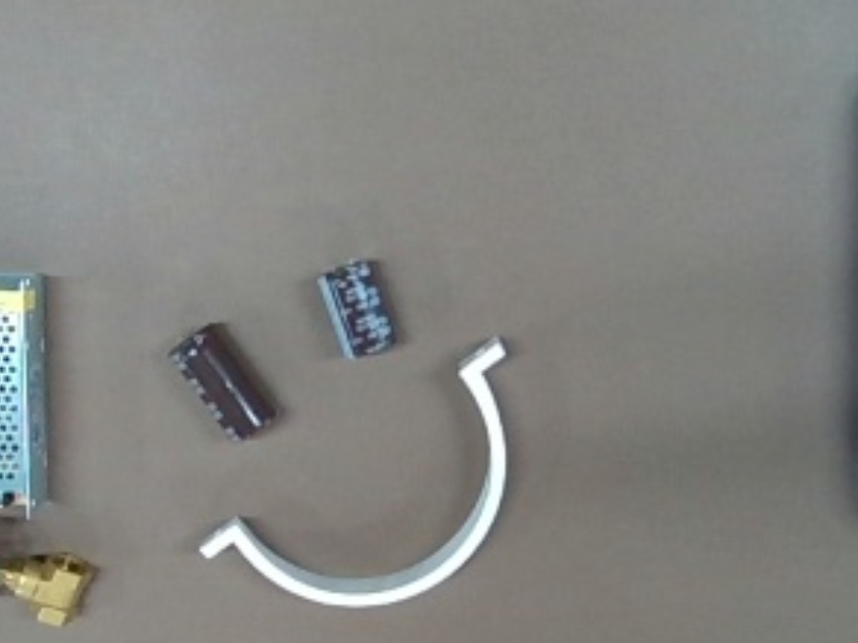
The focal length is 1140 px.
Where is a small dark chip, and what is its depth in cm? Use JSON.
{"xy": [204, 356], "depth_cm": 61.1}
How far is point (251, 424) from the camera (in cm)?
61.6
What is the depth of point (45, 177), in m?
0.62
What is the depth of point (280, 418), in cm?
63.6
